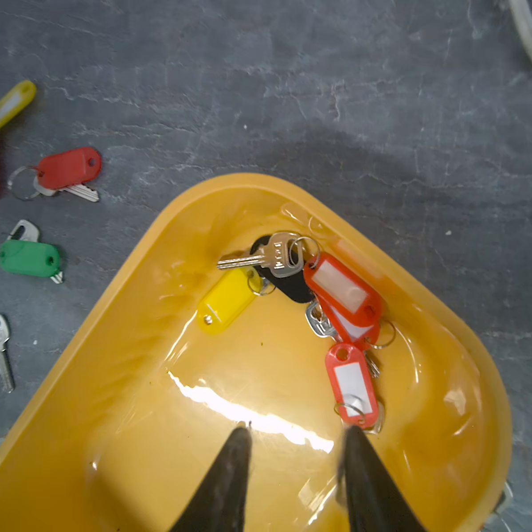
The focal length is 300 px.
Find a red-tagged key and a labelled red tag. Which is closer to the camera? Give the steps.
Red-tagged key: pixel (345, 357), depth ≈ 16.7 cm
Labelled red tag: pixel (67, 169), depth ≈ 20.8 cm
Comparison: 16.7 < 20.8
Answer: red-tagged key
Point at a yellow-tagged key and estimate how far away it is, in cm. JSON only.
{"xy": [17, 98], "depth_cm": 21.2}
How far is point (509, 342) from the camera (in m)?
0.165
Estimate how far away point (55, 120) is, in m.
0.214
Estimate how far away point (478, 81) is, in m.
0.169
